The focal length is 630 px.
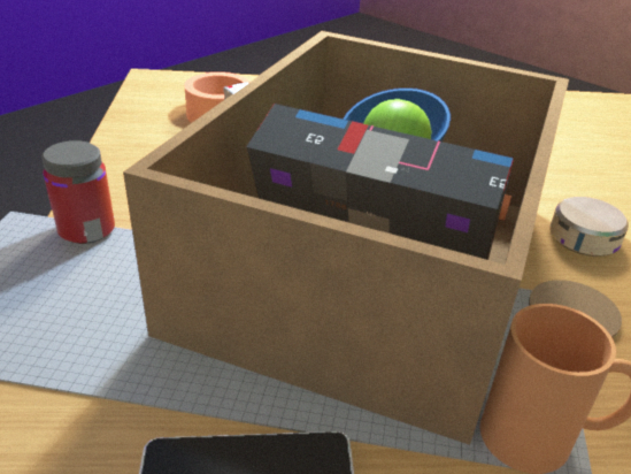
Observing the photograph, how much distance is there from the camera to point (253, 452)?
0.475 m

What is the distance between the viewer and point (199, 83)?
3.213ft

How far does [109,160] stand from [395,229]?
0.461 m

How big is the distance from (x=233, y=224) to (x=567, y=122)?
0.764 m

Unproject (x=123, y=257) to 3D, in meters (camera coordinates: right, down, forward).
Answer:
(-0.202, 0.022, 0.679)

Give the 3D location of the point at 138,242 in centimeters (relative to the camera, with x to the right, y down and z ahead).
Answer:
(-14.3, 0.4, 52.2)

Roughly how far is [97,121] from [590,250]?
2.477 metres

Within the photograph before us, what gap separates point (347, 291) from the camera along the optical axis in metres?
0.463

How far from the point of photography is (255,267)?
486 millimetres

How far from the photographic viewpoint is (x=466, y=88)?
29.40 inches

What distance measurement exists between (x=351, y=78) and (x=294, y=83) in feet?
0.339

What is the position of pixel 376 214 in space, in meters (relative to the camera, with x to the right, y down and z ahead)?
(0.053, -0.019, 0.551)

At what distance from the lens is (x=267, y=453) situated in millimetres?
474

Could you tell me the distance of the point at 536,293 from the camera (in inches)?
25.74

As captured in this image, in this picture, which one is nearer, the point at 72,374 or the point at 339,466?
the point at 339,466

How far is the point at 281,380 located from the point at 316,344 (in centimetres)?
6.3

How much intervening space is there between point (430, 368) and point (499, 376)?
0.172 ft

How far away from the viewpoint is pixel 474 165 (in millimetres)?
517

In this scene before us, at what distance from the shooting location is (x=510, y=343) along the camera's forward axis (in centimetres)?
44.6
